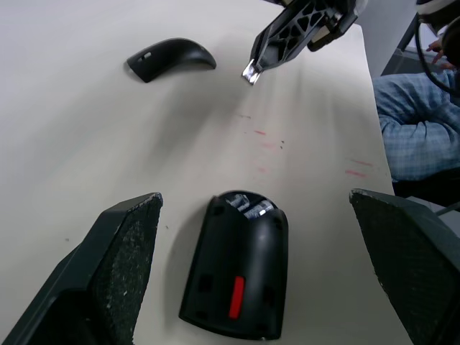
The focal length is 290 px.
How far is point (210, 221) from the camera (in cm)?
18.4
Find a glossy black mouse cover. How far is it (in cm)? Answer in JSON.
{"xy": [235, 289], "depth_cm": 15.4}
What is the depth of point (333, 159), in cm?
27.8
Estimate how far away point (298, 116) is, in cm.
32.1
